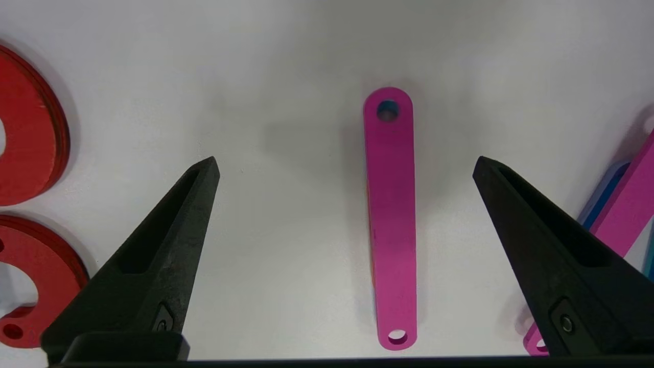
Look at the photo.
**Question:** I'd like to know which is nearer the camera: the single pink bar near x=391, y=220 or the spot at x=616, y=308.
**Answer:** spot at x=616, y=308

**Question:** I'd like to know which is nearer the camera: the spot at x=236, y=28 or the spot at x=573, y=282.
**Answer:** spot at x=573, y=282

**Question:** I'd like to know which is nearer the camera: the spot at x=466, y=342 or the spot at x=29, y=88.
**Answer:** spot at x=29, y=88

